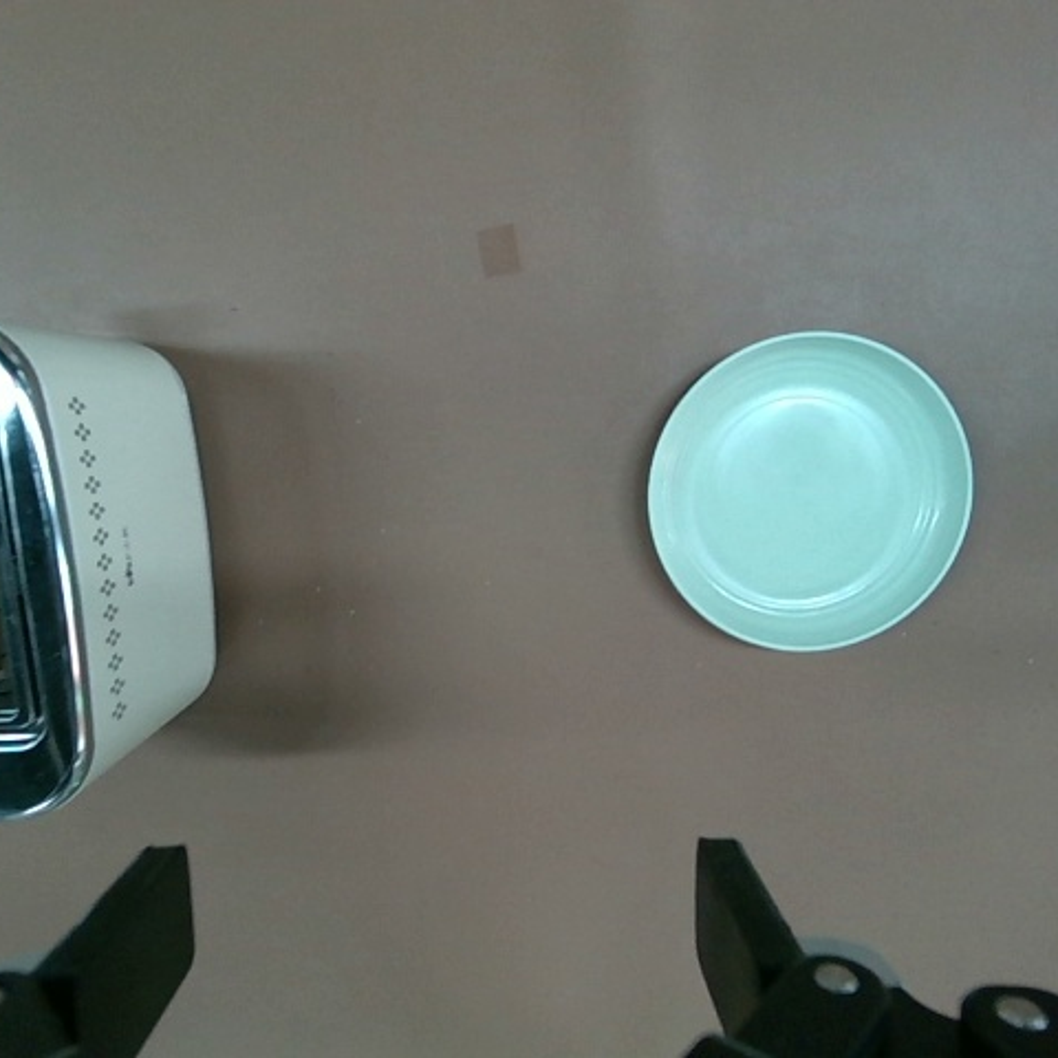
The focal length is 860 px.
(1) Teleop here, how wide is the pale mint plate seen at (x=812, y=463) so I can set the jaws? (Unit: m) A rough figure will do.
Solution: Roughly 0.20 m
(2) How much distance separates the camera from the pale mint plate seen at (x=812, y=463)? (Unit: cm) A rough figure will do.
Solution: Roughly 54 cm
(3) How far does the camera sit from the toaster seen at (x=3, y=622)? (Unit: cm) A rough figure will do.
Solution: Roughly 41 cm
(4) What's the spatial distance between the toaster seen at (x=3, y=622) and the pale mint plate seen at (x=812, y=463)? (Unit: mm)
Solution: Roughly 466 mm
